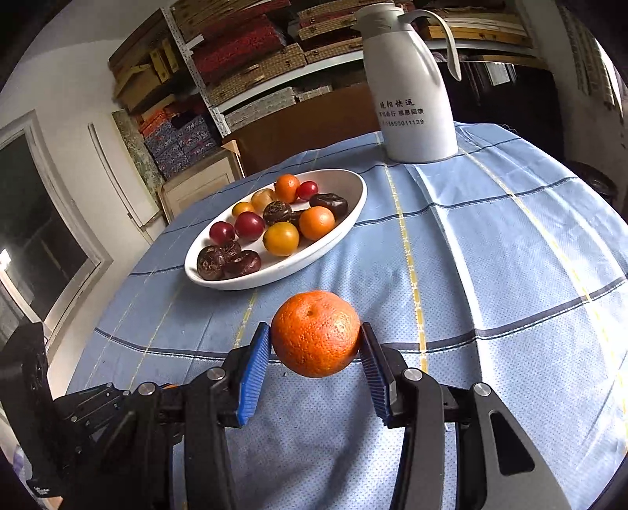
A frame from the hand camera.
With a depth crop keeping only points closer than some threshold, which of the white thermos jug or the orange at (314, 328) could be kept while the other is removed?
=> the orange
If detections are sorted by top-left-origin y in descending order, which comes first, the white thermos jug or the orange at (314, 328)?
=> the orange
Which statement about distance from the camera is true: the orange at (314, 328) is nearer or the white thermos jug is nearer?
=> the orange is nearer
